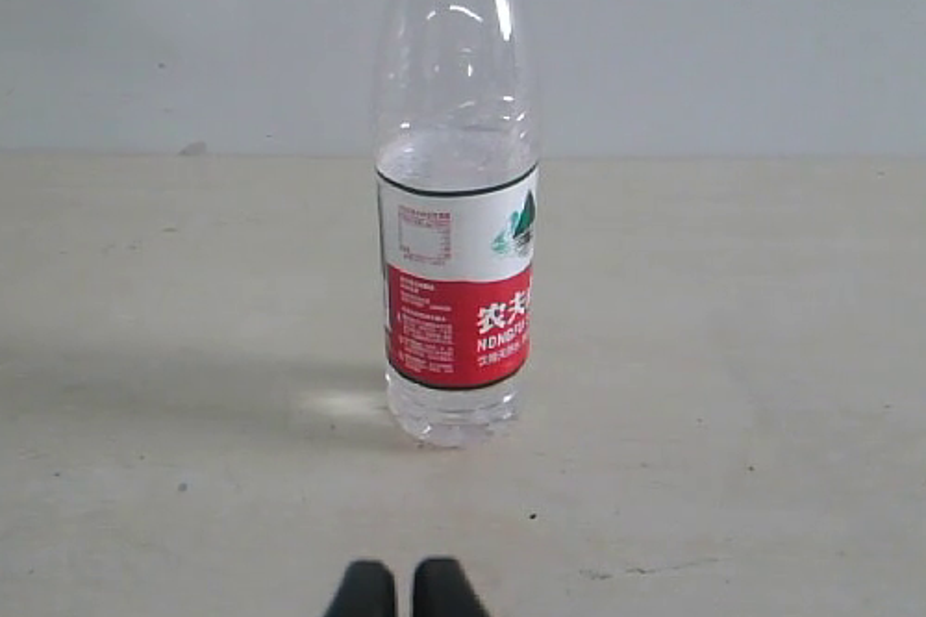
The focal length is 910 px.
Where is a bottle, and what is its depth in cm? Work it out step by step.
Position in the image: (454, 84)
Opposite edges: (378, 209), (536, 209)
Size in pixels = 536 - 378 = 158 px
True size ≈ 6.2 cm
Distance = focal length · true size / size in pixels = 910 · 6.2 / 158 = 35.7 cm
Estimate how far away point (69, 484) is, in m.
0.400
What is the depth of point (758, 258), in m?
0.552
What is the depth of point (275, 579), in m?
0.353
